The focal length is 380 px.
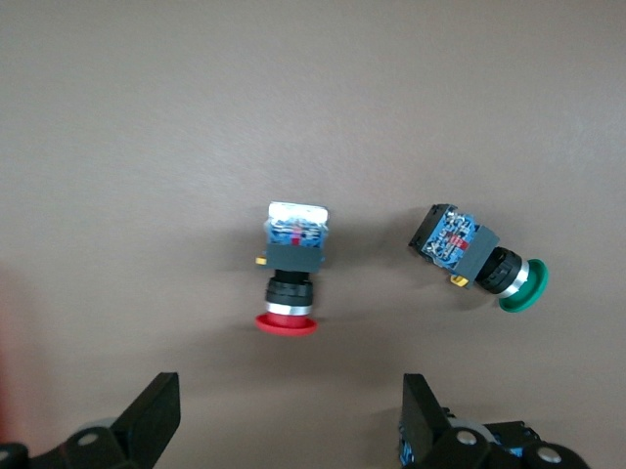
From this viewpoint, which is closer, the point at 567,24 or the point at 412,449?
the point at 412,449

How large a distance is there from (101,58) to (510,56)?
25.8cm

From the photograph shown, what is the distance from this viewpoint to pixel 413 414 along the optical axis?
132 millimetres

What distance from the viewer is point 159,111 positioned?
235 mm

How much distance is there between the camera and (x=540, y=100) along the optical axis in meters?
0.25

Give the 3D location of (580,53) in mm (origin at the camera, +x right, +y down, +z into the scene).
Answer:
(173, -122, 246)

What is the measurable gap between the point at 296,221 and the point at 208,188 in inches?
2.56

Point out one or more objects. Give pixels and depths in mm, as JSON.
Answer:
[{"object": "red button", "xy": [290, 269], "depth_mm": 221}]

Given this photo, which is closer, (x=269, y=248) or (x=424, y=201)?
(x=269, y=248)

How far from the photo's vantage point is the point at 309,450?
0.26 m

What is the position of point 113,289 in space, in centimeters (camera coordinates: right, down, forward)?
(-13.1, 3.3, 24.4)

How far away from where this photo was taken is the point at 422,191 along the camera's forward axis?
0.818ft

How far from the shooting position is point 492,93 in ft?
0.81

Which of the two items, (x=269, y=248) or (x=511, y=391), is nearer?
(x=269, y=248)

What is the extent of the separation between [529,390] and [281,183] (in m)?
0.23

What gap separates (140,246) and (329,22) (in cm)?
18.5

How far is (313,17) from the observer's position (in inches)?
9.22

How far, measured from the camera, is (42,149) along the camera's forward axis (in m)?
0.23
